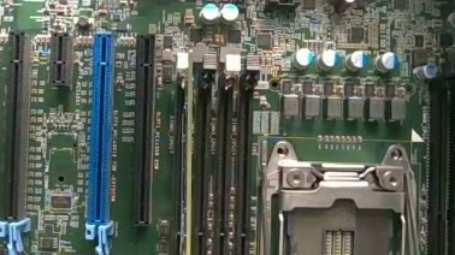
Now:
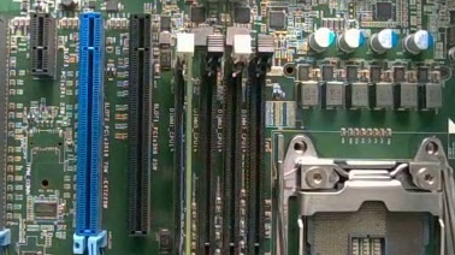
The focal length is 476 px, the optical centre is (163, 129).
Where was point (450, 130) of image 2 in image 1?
[413, 139]
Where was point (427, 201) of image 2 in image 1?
[391, 200]
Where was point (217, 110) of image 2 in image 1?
[211, 118]
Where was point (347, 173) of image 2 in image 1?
[322, 175]
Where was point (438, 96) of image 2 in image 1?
[402, 109]
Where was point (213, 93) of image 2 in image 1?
[208, 103]
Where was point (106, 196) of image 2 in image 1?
[114, 191]
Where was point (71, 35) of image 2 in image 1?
[86, 51]
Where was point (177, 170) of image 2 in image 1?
[176, 170]
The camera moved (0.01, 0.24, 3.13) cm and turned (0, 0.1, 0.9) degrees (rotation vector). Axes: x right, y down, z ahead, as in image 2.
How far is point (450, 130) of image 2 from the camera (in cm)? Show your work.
In image 1: (413, 139)
Lens distortion: small
With the camera's turn undone = (413, 139) rotated by (0, -0.1, -0.9) degrees = (412, 135)
Shift in x = 412 − 450 = -38 px
Pixels from centre = 412 − 163 = 249 px
Depth = (focal length × move right − pixels from centre × move ahead) / shift = (476 × 0.01 − 249 × 3.13) / (-38) = (4.76 − 779.37) / (-38) = -774.61 / (-38) = 20.4 cm
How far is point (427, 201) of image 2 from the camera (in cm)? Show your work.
In image 1: (391, 200)
Lens distortion: small
With the camera's turn undone = (391, 200) rotated by (0, -0.1, -0.9) degrees = (391, 196)
Shift in x = 391 − 427 = -36 px
Pixels from centre = 391 − 163 = 228 px
Depth = (focal length × move right − pixels from centre × move ahead) / shift = (476 × 0.01 − 228 × 3.13) / (-36) = (4.76 − 713.64) / (-36) = -708.88 / (-36) = 19.7 cm
